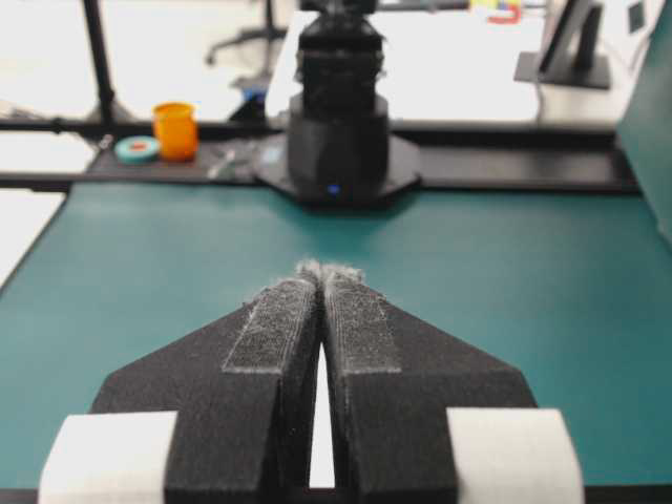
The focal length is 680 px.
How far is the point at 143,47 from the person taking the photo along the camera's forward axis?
1.411 meters

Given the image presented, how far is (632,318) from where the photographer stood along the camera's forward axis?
60.8 cm

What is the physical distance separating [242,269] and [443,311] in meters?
0.201

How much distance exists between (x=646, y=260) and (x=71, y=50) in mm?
1134

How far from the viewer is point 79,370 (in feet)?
1.800

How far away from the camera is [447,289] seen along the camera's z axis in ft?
2.120

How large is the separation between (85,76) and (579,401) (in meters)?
1.023

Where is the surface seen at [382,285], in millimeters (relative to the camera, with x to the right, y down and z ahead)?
(49, 22, 651)

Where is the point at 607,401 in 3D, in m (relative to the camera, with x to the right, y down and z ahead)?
(0.210, 0.106, 0.520)

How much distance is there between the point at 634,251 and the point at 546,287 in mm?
128

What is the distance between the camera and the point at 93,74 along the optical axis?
0.978m

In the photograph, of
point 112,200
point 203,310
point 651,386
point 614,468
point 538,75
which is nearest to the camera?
point 614,468

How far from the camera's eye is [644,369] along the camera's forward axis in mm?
550

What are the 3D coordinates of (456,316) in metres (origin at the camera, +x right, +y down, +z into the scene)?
(0.111, 0.049, 0.610)

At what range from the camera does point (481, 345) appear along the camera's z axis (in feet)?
1.889

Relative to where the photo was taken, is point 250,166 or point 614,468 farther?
point 250,166

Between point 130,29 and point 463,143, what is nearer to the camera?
point 463,143

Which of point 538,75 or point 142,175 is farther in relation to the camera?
point 538,75

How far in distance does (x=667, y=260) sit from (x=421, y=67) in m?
0.679

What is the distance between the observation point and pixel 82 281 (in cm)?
65.3

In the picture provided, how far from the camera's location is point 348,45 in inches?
28.50

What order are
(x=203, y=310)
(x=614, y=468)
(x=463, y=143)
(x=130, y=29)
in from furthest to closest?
(x=130, y=29) → (x=463, y=143) → (x=203, y=310) → (x=614, y=468)

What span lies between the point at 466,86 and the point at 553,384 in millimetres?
741
